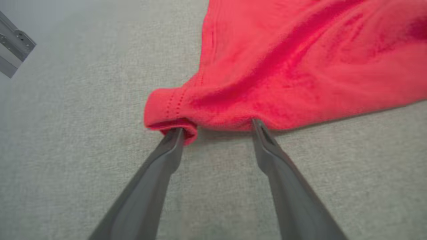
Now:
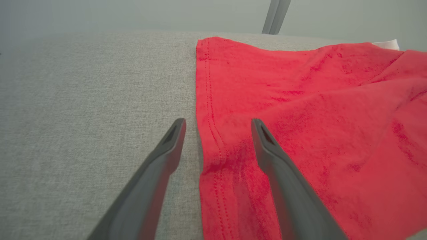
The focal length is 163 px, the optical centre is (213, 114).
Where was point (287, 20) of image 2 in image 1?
out of view
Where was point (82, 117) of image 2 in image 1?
[146, 43]
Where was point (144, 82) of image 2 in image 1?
[188, 15]
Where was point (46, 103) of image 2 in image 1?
[113, 40]
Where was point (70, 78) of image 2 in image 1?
[124, 23]
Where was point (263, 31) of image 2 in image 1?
out of view
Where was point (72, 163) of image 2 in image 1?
[151, 69]
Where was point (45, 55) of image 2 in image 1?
[94, 14]
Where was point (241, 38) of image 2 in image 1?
out of view
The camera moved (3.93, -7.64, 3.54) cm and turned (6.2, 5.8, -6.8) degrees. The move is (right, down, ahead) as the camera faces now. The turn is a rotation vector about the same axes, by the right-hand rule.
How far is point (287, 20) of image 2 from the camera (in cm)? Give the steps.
Same point in image 1: out of view, so can't triangulate
Depth by eye ≈ 59.9 cm
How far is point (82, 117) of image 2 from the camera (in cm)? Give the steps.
Same point in image 1: (146, 43)
Lens distortion: small
With the camera's turn undone = (146, 43) rotated by (-6.2, -5.8, 6.8) degrees = (137, 52)
Parallax in y = 52 - 117 = -65 px
Pixels from centre = 52 - 114 = -62 px
Depth = (focal length · move down - pixels from centre · move ahead) / parallax = (163 · (-7.64) - (-62) · 3.54) / (-65) = (-1245.32 - (-219.48)) / (-65) = -1025.84 / (-65) = 15.8 cm
